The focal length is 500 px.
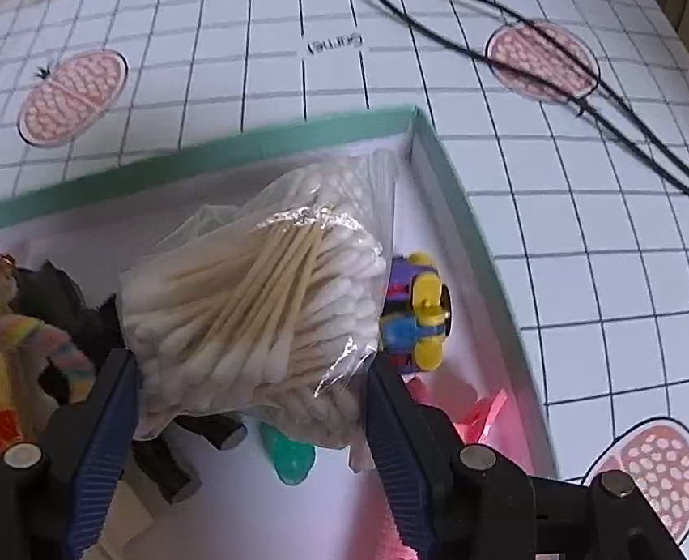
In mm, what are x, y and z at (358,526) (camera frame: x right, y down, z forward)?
(8, 82, 153)

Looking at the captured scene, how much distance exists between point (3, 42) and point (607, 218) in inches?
14.52

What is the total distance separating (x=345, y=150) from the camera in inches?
7.54

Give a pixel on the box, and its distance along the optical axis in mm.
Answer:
(469, 226), 166 mm

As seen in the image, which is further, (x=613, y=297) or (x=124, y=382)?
(x=613, y=297)

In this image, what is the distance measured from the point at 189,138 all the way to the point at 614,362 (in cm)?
20.7

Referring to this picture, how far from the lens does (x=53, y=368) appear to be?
14.1 centimetres

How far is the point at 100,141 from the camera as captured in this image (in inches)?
8.36

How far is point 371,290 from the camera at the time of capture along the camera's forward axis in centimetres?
12.5

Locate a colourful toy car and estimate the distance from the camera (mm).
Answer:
(417, 311), 144 mm

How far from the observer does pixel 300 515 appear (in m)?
0.153

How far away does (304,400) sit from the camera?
0.114 m

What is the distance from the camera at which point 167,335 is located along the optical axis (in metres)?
0.116

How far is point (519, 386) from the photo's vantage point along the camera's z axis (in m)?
0.149

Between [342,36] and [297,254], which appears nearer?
[297,254]

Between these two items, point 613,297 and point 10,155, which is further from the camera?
point 10,155

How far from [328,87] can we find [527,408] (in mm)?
164

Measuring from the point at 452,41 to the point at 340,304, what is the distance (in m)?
0.180

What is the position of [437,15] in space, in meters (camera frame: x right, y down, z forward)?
(0.057, -0.141, 0.244)

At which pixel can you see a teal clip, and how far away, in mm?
[286, 455], 151 mm
